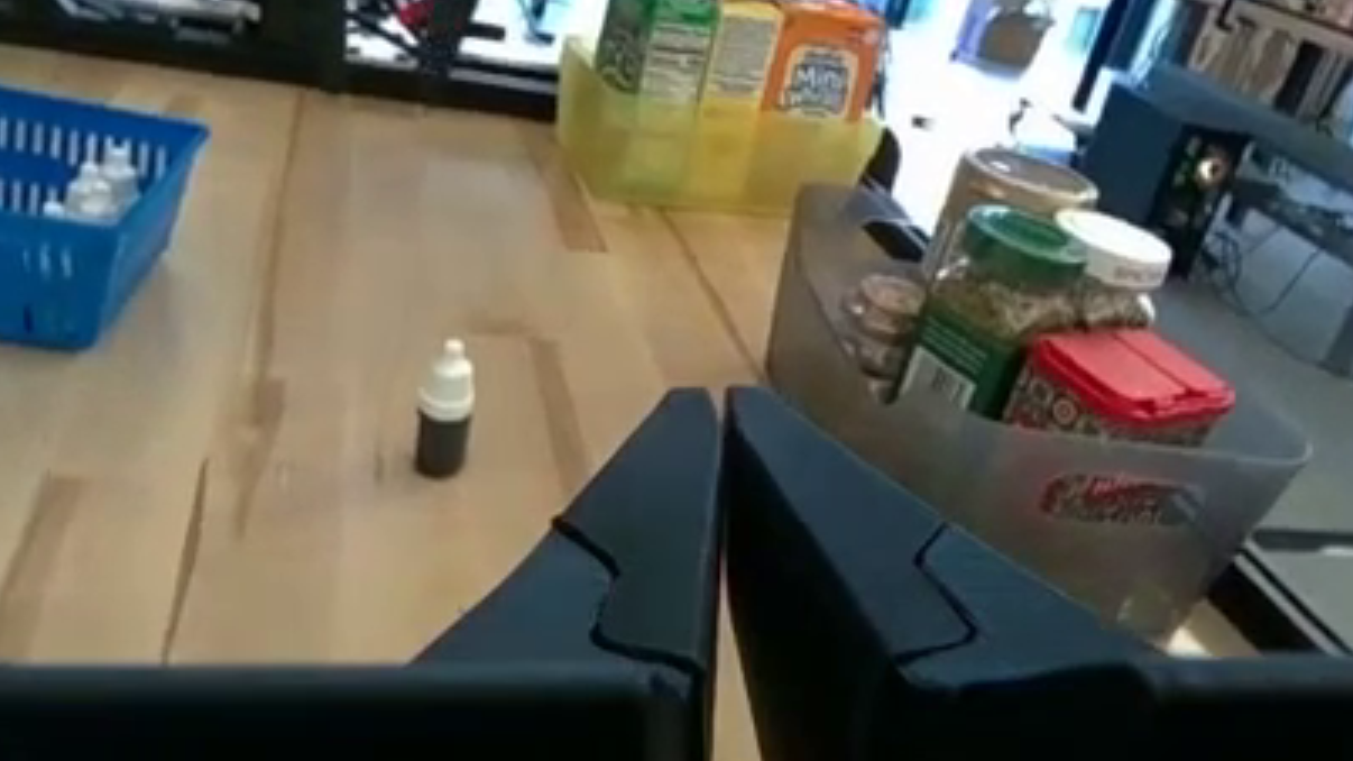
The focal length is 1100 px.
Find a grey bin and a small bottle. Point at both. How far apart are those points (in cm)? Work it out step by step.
Grey bin: pixel (1125, 520), depth ≈ 34.3 cm
Small bottle: pixel (445, 395), depth ≈ 36.9 cm
Difference in the image plane ≈ 22.1 cm
Depth difference = 36.9 - 34.3 = 2.6 cm
Straight-line distance = √(difference in the image plane² + depth difference²) = √(22.1² + 2.6²) = 22.3 cm
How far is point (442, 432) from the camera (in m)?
0.37
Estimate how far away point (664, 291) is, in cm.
54.8
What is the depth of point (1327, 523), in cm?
225.5
